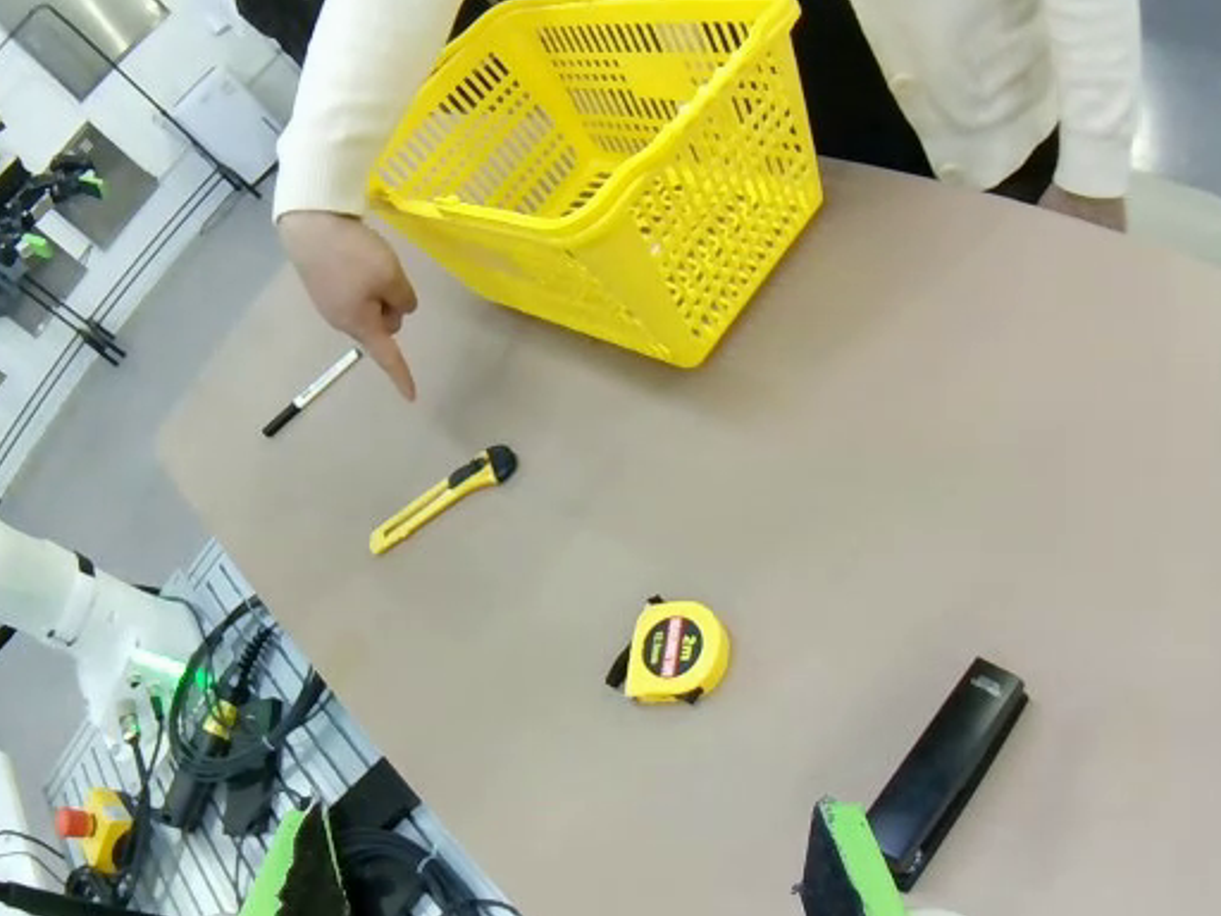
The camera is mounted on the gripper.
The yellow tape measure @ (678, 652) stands 2 centimetres high.
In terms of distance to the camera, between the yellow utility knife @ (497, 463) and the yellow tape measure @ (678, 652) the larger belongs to the yellow utility knife.
